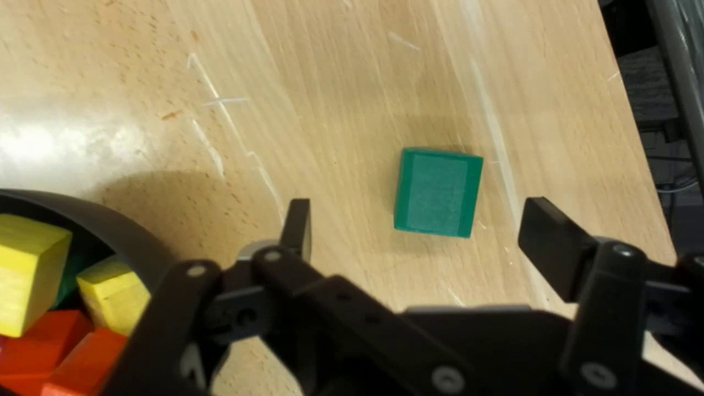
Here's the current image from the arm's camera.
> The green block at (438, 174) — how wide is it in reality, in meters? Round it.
About 0.04 metres.
